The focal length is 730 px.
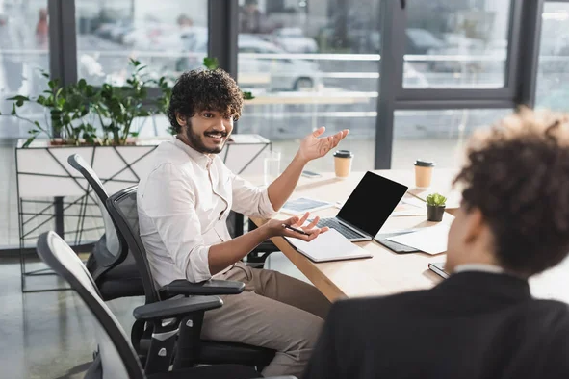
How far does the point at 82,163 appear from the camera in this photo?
2.32m

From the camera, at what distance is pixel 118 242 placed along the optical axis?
2198 mm

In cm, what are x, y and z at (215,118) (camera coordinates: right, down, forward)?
(-22, -22, 229)

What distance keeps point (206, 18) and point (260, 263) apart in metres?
2.06

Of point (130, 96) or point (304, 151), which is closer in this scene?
point (304, 151)

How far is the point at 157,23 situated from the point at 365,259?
8.17 ft

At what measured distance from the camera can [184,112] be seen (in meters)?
2.30

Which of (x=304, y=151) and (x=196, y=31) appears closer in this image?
(x=304, y=151)

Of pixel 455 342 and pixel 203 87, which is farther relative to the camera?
pixel 203 87

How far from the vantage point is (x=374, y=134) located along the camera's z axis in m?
4.67

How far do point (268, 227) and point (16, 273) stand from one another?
90.8 inches

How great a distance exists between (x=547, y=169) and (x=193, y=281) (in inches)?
50.2

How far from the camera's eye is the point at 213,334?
2.05 meters

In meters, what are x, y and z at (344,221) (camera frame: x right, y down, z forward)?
(0.21, 0.11, 2.52)

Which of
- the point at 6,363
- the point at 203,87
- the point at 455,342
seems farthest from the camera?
the point at 6,363

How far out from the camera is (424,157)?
4.76 meters

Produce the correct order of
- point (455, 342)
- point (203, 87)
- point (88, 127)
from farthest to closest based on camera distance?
point (88, 127)
point (203, 87)
point (455, 342)

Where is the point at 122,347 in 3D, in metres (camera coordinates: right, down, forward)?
(-0.31, 0.30, 1.38)

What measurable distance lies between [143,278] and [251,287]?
408 millimetres

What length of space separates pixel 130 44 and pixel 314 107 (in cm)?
116

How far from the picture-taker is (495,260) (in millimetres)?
1038

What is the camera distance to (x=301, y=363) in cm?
201

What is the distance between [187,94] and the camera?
2.28 metres
